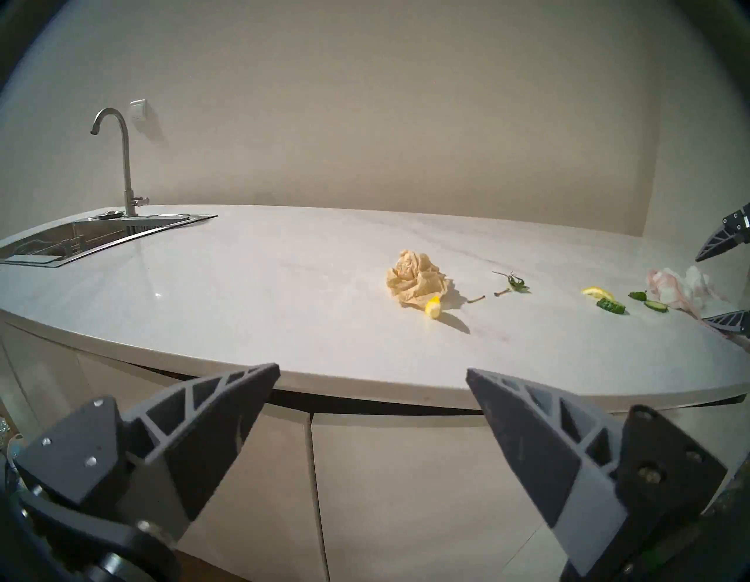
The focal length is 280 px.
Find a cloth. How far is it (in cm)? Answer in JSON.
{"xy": [415, 279], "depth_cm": 26.5}
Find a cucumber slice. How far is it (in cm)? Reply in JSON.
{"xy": [610, 306], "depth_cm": 26.6}
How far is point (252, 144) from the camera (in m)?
1.009
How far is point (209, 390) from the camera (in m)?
0.081
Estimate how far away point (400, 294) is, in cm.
26.0
